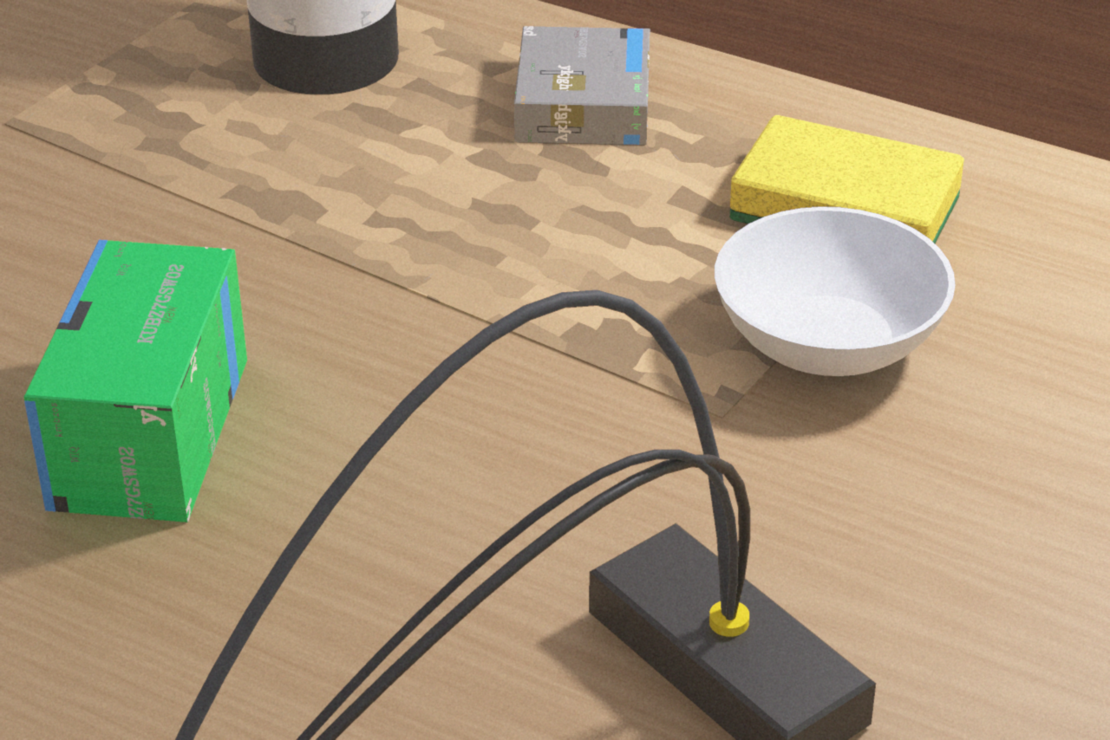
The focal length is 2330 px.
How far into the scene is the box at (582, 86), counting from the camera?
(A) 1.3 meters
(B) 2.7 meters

(A)

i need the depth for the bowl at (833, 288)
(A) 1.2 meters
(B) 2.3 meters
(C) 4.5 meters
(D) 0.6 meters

(A)

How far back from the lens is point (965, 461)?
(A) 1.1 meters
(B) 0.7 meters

(A)

